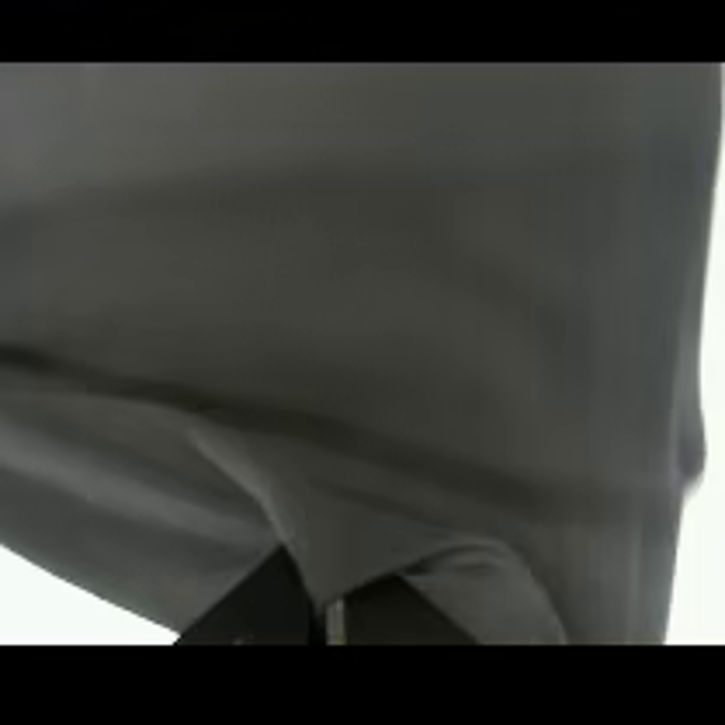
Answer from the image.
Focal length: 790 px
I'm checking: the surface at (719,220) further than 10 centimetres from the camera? Yes
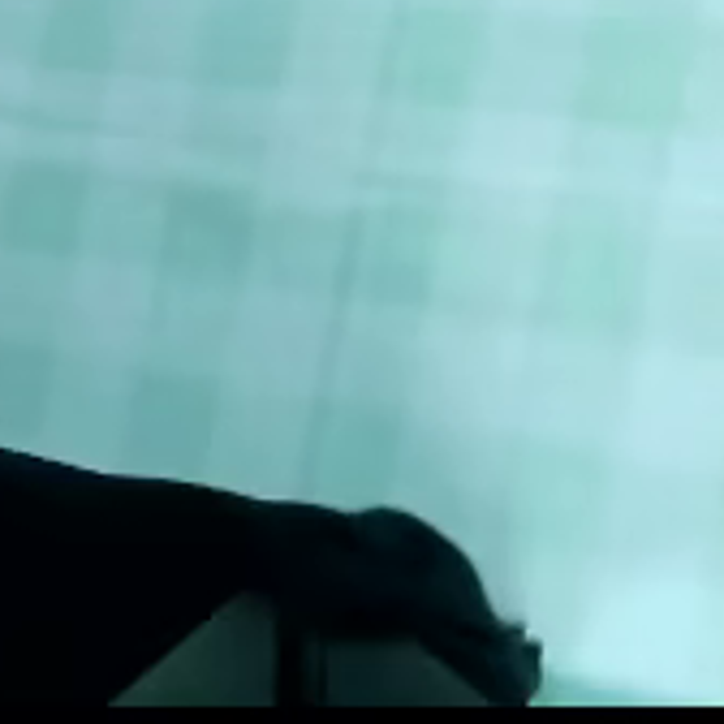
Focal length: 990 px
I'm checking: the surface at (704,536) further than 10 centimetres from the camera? Yes
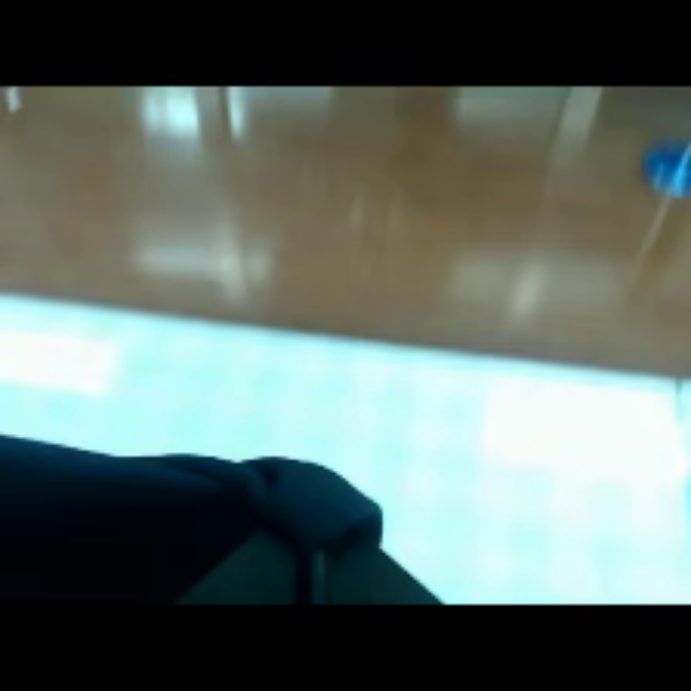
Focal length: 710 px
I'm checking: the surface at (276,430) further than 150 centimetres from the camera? No
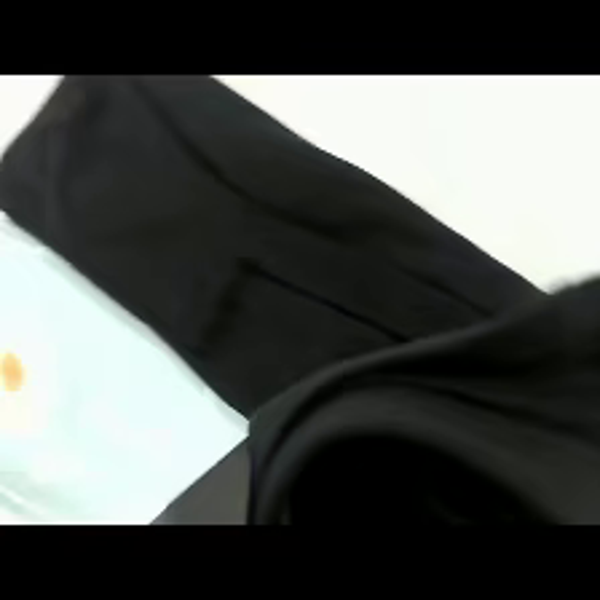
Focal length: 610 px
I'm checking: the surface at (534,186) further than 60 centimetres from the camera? No
